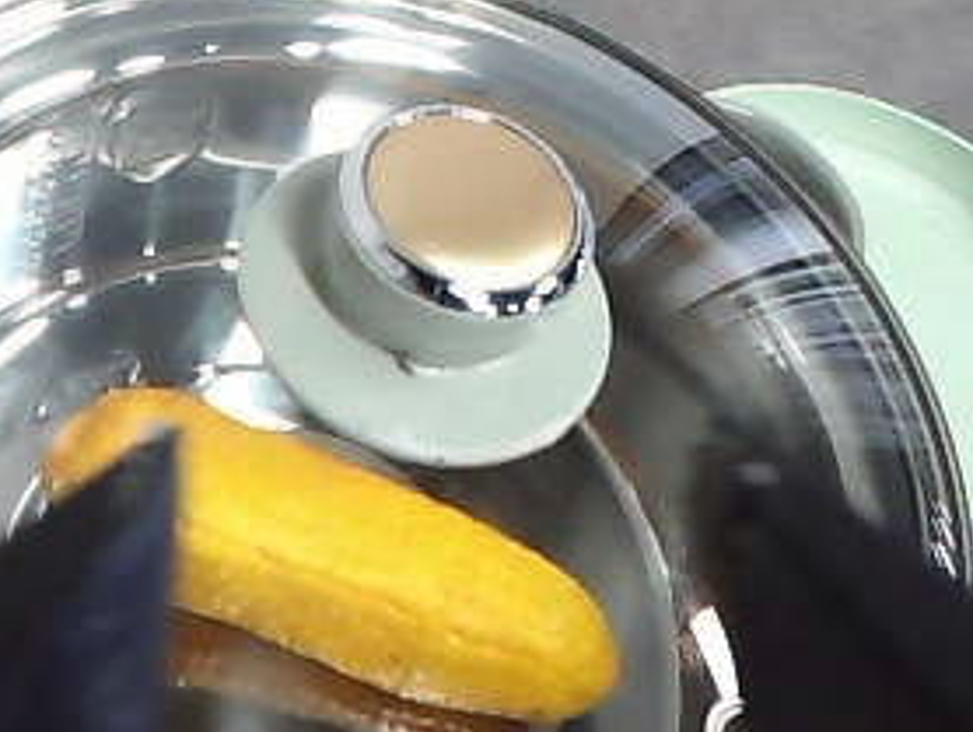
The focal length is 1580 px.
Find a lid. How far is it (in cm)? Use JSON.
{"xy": [1, 243], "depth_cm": 34.9}
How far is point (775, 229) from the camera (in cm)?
37.0
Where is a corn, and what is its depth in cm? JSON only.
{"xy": [302, 548], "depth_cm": 29.9}
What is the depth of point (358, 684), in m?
0.335
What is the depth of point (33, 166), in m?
0.353
